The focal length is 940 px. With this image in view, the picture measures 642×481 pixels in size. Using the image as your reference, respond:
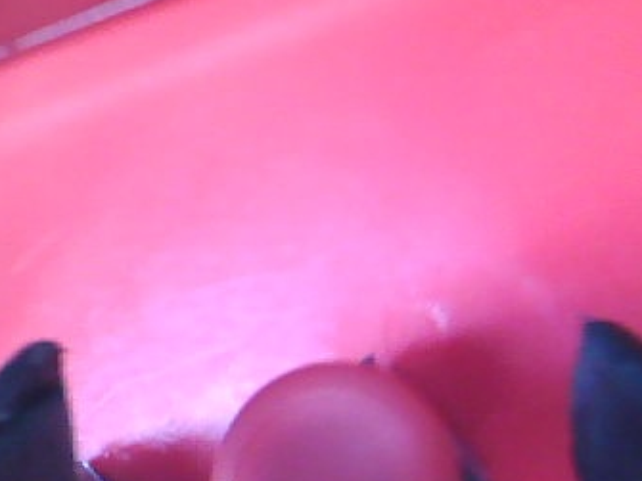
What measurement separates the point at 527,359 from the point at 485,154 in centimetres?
4.9

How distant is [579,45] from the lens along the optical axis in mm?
226

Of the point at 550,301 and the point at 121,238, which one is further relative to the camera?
the point at 121,238

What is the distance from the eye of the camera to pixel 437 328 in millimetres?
221

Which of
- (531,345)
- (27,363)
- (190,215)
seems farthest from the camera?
(190,215)

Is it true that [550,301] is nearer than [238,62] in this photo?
Yes

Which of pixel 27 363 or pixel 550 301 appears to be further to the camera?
pixel 550 301

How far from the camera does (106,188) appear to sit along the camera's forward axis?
0.242 meters

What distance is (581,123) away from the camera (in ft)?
0.730

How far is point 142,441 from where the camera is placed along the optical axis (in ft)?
0.752

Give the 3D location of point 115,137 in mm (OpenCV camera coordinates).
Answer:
(-54, -27, 244)

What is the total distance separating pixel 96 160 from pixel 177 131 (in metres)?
0.023

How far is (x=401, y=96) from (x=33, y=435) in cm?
14.8

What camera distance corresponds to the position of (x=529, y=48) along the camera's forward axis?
0.228 meters

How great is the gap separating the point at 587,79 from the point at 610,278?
1.89 inches

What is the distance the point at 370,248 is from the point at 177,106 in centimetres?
6.4

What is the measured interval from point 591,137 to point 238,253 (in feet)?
0.294

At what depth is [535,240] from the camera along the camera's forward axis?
0.722 feet

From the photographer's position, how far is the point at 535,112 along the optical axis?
225mm

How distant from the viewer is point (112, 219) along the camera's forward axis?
0.241 m

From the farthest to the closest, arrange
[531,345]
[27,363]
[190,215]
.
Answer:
[190,215], [531,345], [27,363]

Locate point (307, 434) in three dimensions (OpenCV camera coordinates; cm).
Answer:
(-0.2, 2.9, 14.7)

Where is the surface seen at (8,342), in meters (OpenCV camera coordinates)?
(-0.078, 0.025, 0.240)
